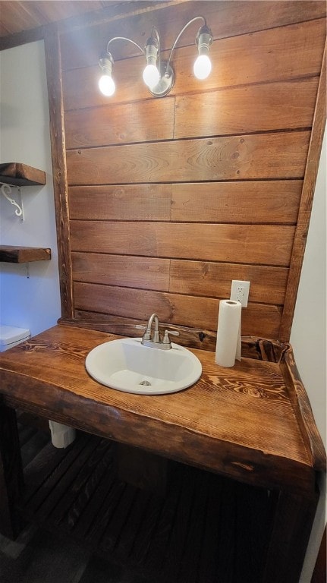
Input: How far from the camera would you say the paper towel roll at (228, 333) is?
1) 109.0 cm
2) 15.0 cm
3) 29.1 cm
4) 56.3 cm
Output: 1)
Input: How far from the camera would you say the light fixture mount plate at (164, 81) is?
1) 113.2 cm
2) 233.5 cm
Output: 1)
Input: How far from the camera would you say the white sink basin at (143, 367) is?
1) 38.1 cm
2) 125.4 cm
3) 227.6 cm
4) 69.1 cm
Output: 2)
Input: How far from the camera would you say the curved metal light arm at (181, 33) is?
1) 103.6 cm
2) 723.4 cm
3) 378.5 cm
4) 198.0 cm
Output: 1)
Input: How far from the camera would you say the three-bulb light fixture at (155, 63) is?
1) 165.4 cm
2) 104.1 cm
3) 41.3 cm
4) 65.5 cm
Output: 2)
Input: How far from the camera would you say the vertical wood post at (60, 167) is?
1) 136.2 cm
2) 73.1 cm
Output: 1)
